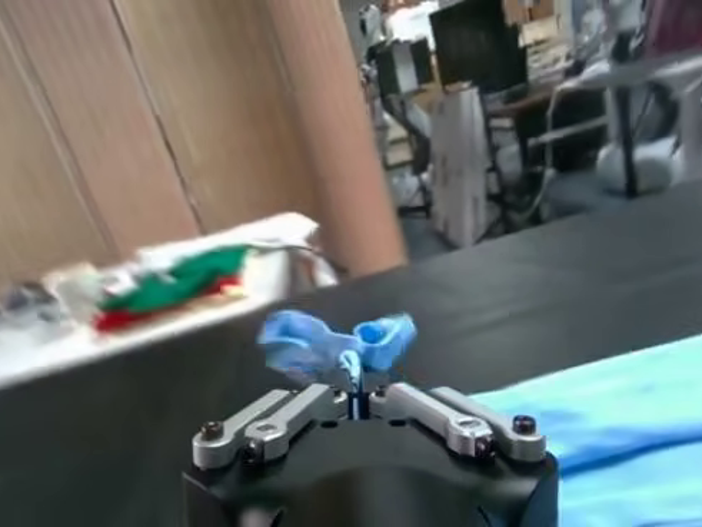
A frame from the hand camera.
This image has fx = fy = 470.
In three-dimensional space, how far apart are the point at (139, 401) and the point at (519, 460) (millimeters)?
420

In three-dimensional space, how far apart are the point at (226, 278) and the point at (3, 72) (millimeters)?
1600

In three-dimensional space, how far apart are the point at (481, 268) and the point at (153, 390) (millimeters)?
373

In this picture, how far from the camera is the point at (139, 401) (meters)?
0.468

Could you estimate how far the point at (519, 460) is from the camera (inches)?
6.2

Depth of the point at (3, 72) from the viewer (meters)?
1.634

